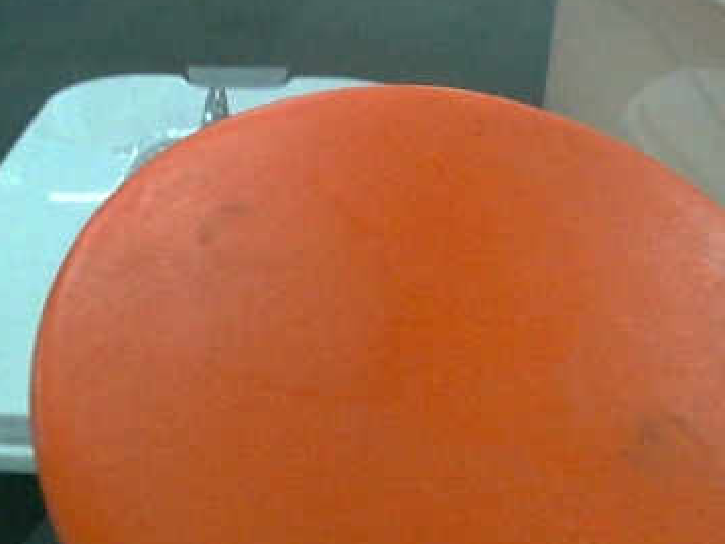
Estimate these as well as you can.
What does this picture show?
It shows a close-up of a rounded orange surface partly covering a glossy white object, against a dark grey background.

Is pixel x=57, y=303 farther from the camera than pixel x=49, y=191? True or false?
False.

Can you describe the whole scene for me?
A large, smooth orange object with a rounded edge fills most of the view, with a few faint dark smudges on its surface. Behind it on the left is a glossy white item with rounded corners and a grey piece at its top edge. The background is dark grey, with a pale beige, shiny-looking area at the upper right.

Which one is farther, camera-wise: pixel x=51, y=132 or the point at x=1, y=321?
Pixel x=51, y=132.

